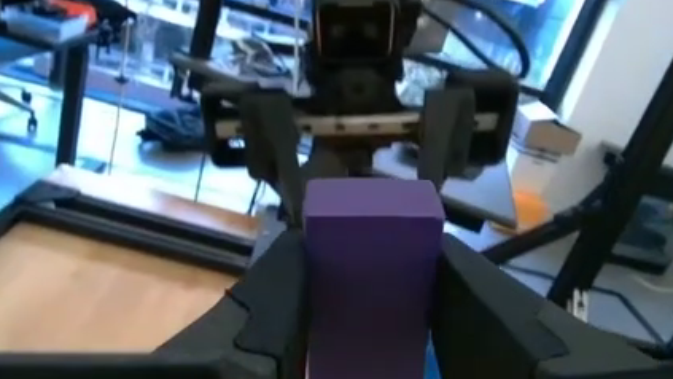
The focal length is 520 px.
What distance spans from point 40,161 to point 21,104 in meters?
0.525

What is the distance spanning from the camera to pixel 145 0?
124.84 inches

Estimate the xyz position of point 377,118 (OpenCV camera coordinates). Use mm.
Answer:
(25, -44, 318)

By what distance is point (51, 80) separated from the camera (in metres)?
3.113

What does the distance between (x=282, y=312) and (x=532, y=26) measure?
376.0cm

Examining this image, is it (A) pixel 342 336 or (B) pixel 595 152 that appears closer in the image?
(A) pixel 342 336

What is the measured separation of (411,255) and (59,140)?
248.2 cm

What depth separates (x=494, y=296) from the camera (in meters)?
0.075

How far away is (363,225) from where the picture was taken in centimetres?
9.2

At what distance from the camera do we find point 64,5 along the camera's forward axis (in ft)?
6.116

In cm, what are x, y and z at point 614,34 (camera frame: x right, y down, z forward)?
(165.3, -92.3, 303.0)

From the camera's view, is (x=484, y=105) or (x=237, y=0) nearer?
(x=484, y=105)

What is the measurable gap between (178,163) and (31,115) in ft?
2.835

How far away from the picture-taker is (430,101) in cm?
30.0

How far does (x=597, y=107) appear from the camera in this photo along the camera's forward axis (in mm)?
3194

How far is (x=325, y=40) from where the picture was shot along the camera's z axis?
0.306 meters

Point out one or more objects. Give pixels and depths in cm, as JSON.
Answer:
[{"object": "purple block", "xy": [369, 274], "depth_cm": 9.6}]
